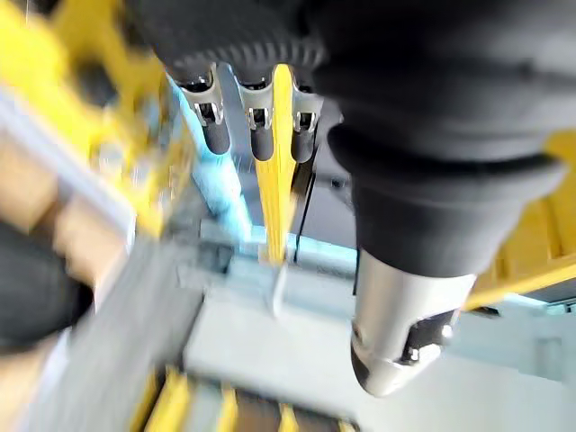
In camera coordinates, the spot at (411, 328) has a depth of 12 cm.
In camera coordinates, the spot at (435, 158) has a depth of 6 cm.
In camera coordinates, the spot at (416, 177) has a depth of 7 cm.
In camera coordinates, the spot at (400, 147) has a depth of 6 cm.
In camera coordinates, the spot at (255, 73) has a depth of 10 cm.
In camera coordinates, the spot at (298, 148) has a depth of 16 cm.
